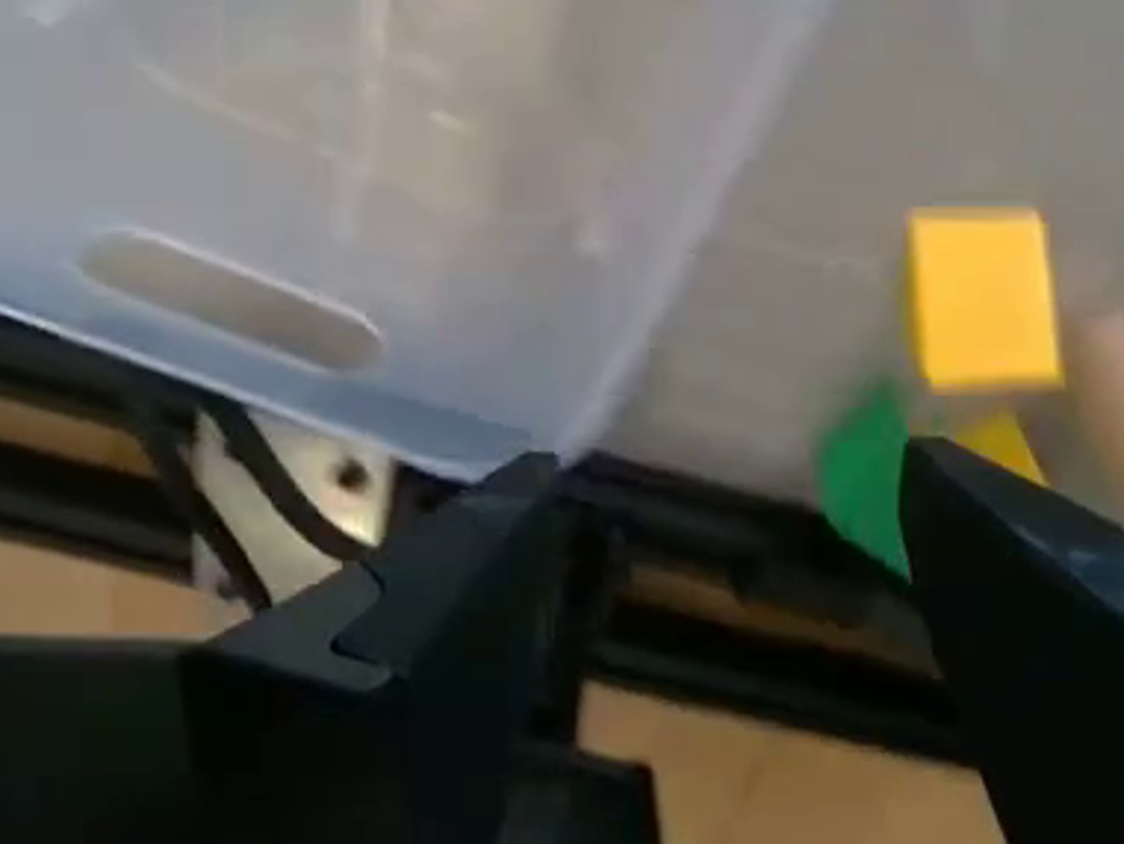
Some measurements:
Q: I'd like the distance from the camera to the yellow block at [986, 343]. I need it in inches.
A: 8.6 inches
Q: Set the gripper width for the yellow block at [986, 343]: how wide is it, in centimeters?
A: 3.1 centimeters
